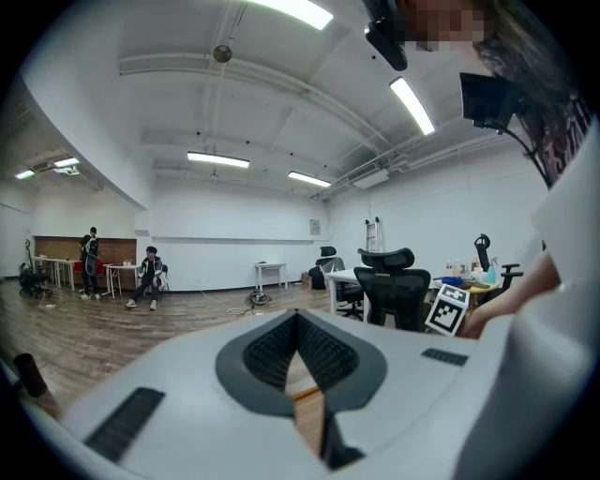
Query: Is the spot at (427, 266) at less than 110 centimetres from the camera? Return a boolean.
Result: False
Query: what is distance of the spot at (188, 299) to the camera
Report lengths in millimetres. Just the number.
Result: 2653
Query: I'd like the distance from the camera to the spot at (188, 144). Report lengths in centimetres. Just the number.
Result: 222.2
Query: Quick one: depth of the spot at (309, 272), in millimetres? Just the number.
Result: 3994
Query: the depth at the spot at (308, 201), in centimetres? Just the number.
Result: 512.5
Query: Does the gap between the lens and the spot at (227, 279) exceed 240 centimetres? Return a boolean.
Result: True
